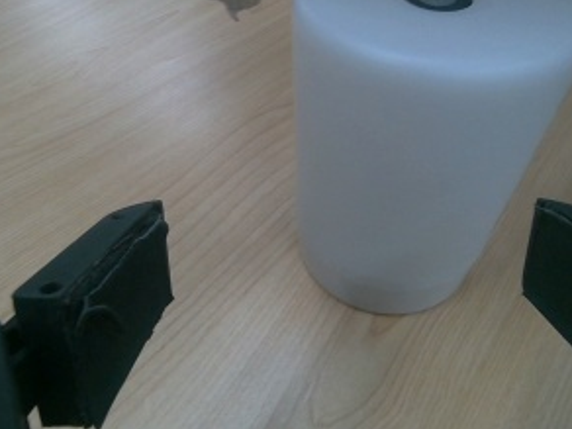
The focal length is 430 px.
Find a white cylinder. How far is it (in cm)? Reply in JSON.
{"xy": [441, 44], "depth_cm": 10.1}
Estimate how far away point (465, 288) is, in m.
0.186
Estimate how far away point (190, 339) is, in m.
0.174
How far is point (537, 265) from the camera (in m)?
0.093
